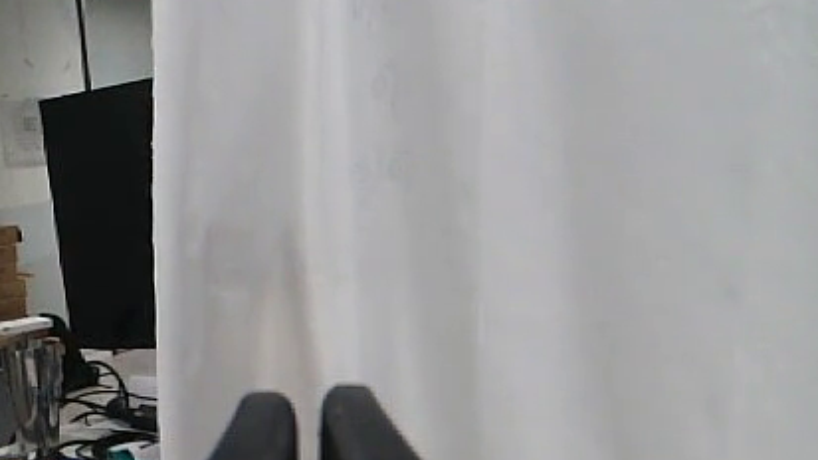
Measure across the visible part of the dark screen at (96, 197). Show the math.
Actual span ≈ 40.1 cm
Endpoints: (95, 90), (99, 348)
Apparent span = √((99 - 95)² + (348 - 90)²) = 258 px
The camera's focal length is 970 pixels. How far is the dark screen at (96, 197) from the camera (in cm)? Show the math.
Depth = focal length × actual span / apparent span = 970 × 40.1 / 258 = 150.8 cm
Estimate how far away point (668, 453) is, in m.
0.78
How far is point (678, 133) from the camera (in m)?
0.75
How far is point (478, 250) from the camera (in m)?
0.86
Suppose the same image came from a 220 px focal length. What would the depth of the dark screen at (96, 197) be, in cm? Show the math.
Depth = focal length × actual span / apparent span = 220 × 40.1 / 258 = 34.2 cm
